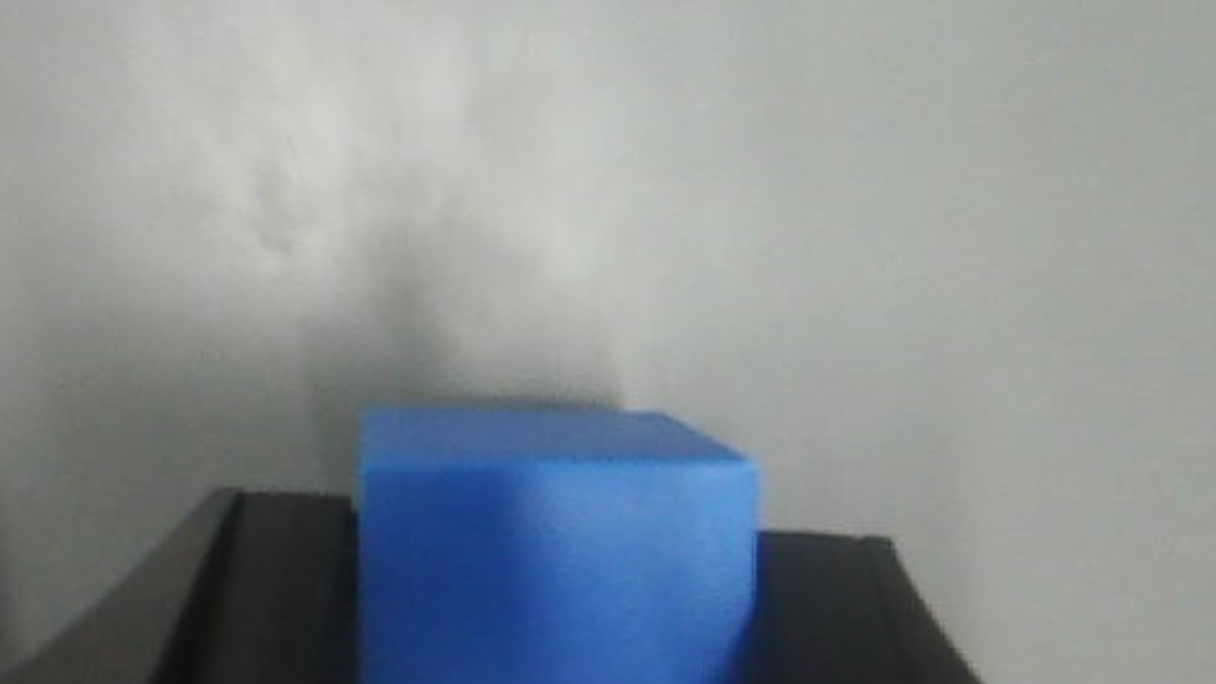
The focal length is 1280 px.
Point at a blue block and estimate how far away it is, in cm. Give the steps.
Pixel: (558, 558)
Edge pixels: (362, 633), (739, 643)
Span in pixels = sqrt((739 - 362)^2 + (643 - 633)^2) = 377 px
Real span: about 3.2 cm
Distance from the camera = focal length * real span / span in pixels = 1280 * 3.2 / 377 = 10.9 cm
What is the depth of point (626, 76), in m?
0.146
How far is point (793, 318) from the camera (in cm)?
15.4
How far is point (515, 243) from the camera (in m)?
0.144
